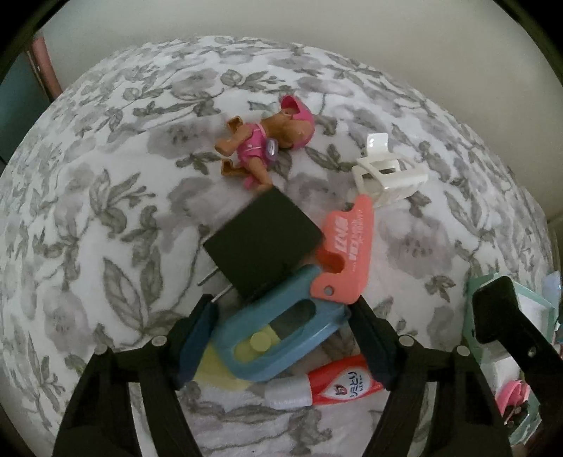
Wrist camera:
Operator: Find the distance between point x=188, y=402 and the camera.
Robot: 9.6 cm
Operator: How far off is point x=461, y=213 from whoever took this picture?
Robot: 15.6 cm
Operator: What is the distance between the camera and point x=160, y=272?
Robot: 12.1 cm
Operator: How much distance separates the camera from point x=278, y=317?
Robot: 10.8 cm
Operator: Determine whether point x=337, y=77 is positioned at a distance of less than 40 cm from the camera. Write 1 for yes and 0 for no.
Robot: 1
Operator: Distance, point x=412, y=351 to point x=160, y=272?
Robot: 14.0 cm
